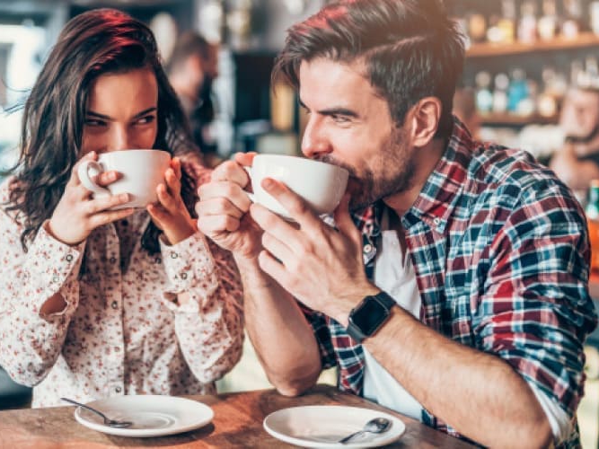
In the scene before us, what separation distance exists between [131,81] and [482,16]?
4.90 meters

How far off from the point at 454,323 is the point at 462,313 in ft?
0.10

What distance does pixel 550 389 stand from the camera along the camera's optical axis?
3.97 feet

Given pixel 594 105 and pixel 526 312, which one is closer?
pixel 526 312

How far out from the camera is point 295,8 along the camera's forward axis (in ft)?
22.7

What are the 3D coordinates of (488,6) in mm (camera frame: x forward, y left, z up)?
(6065, -1405, 1615)

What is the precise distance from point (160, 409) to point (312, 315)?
1.41ft

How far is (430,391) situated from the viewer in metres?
1.23

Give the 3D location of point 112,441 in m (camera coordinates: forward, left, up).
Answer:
(1.23, 0.28, -0.32)

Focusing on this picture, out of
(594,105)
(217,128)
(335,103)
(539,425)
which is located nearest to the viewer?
(539,425)

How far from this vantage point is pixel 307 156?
5.01 feet

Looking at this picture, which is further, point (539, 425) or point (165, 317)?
point (165, 317)

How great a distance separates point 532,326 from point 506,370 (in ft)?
0.34

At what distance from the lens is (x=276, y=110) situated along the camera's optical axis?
20.5 ft

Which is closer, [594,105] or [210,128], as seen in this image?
[594,105]

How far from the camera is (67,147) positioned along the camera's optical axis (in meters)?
1.59

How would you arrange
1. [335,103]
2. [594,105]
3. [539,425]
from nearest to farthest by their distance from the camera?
1. [539,425]
2. [335,103]
3. [594,105]

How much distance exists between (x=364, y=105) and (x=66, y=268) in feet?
2.02

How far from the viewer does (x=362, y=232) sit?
1682mm

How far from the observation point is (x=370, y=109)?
59.5 inches

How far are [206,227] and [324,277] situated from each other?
257 mm

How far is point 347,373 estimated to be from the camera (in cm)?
165

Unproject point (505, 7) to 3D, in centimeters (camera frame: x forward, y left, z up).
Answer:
(592, -149, 157)
